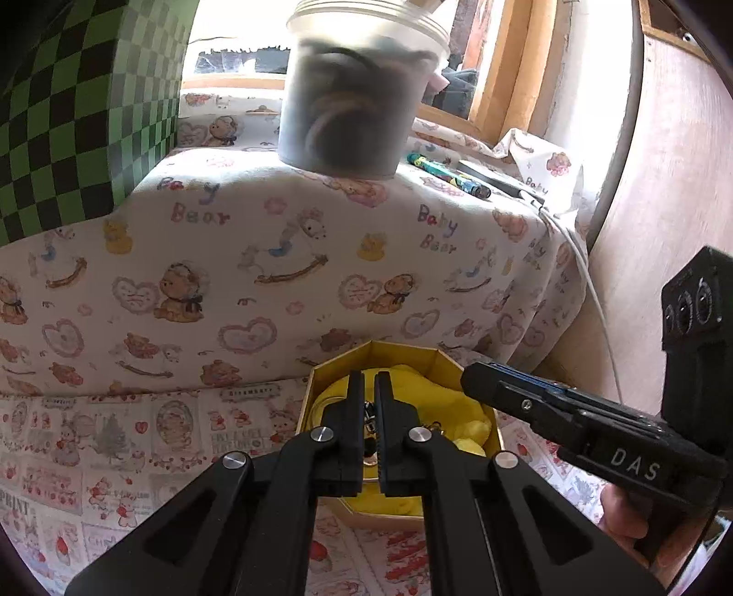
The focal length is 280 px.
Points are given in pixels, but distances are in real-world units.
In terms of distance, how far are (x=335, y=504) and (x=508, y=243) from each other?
8.24 inches

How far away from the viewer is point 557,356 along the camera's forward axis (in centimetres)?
30.5

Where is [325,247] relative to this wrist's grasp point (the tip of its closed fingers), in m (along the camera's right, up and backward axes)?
(-0.020, 0.065, -0.013)

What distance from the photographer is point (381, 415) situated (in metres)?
0.088

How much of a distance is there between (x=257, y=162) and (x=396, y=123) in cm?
7.8

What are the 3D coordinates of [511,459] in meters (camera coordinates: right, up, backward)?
(0.041, -0.043, -0.063)

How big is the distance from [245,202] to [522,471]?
0.142 metres

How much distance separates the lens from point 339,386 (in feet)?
0.568

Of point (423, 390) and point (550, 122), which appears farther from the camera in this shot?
point (550, 122)

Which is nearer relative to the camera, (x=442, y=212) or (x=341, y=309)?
(x=442, y=212)

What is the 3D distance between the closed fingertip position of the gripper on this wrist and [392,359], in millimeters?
74

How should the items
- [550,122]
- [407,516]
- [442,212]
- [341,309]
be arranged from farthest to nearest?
[550,122]
[341,309]
[442,212]
[407,516]

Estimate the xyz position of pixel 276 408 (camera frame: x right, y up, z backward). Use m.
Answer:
(-0.061, -0.070, -0.179)

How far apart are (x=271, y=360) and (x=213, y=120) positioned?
0.183 m

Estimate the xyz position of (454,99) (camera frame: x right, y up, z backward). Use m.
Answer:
(0.124, 0.287, -0.298)

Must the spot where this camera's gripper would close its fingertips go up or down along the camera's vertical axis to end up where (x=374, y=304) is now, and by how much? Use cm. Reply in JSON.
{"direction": "up", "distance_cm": 3.6}

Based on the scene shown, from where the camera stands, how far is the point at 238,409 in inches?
6.65

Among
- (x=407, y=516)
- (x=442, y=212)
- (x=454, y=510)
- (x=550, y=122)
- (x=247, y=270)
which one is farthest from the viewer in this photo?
(x=550, y=122)

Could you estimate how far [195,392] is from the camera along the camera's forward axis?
0.167 meters

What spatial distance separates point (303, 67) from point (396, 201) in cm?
9.1

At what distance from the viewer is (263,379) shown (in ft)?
0.627

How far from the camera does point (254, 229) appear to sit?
12.1 centimetres

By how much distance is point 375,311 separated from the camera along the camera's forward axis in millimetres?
192

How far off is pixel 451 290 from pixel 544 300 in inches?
7.43

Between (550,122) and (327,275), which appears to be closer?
(327,275)

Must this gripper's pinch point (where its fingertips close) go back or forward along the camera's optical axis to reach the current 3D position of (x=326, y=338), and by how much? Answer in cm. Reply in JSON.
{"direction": "forward", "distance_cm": 5.9}

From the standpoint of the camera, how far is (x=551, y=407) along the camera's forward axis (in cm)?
9.0
